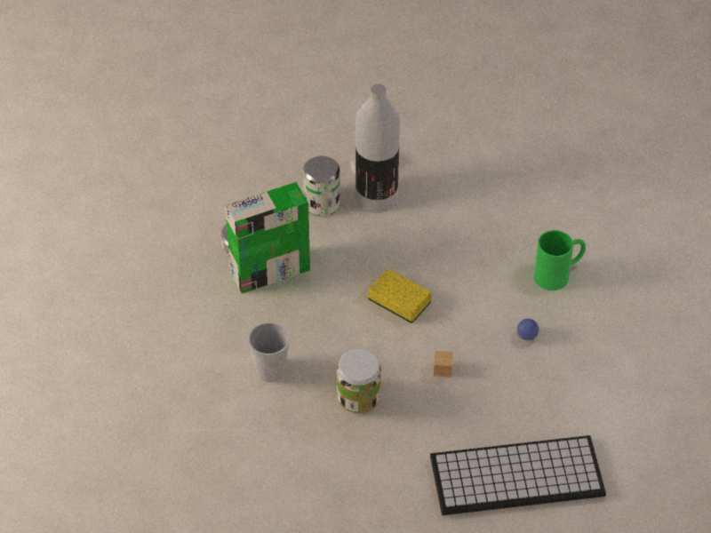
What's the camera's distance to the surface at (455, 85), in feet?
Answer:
13.1 ft.
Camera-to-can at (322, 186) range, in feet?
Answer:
12.1 ft.
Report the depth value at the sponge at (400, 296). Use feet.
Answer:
11.7 ft.
